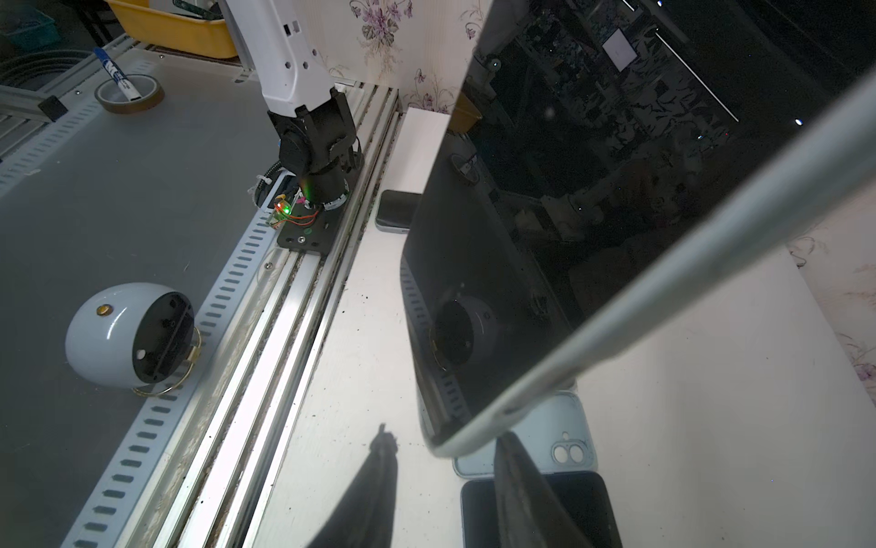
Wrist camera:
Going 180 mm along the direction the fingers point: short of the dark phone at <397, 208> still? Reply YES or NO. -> YES
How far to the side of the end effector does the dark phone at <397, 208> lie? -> Compared with the fingertips, the dark phone at <397, 208> sits off to the side by 65 mm left.
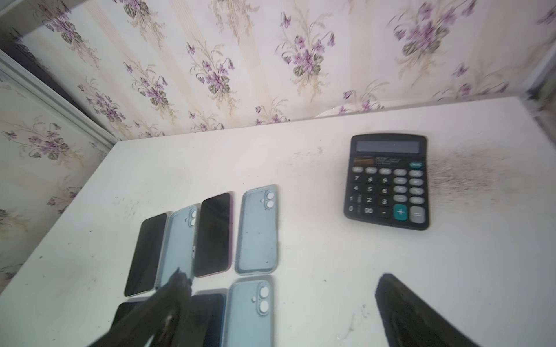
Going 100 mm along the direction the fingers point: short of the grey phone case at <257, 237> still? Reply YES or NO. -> YES
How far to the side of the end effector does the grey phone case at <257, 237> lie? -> Compared with the fingertips, the grey phone case at <257, 237> sits off to the side by 40 mm left.
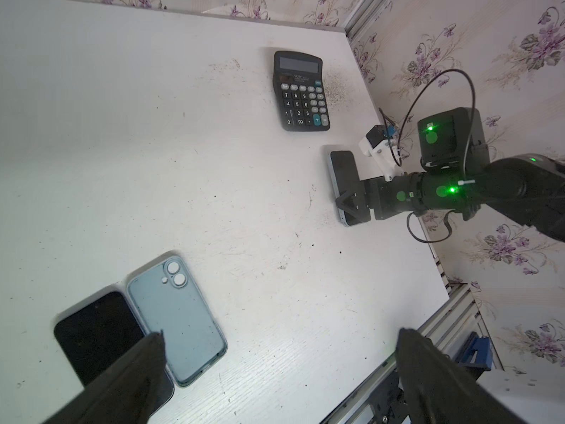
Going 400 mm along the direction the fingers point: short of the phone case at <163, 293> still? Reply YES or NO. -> NO
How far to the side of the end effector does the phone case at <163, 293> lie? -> Compared with the fingertips, the phone case at <163, 293> sits off to the side by 159 mm left.
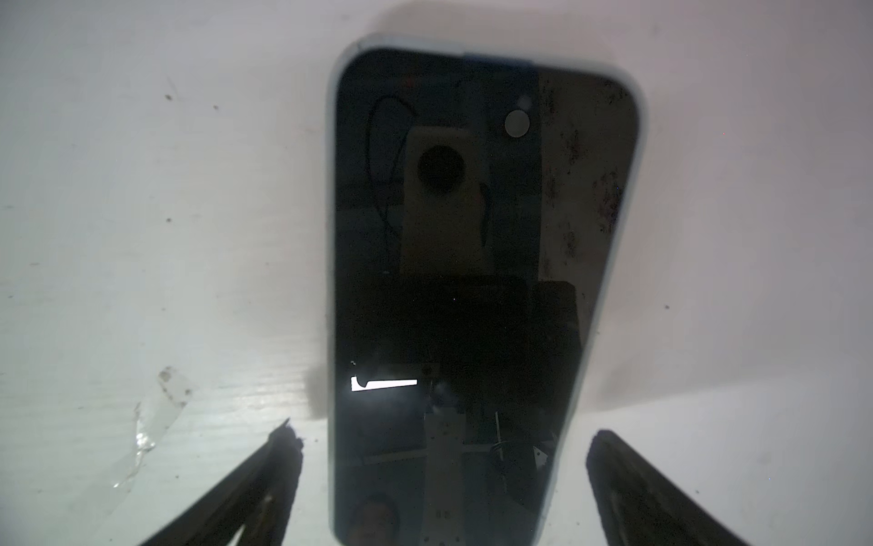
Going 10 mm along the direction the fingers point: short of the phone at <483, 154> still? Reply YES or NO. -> YES
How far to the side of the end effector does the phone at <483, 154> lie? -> Compared with the fingertips, the phone at <483, 154> sits off to the side by 12 mm right.
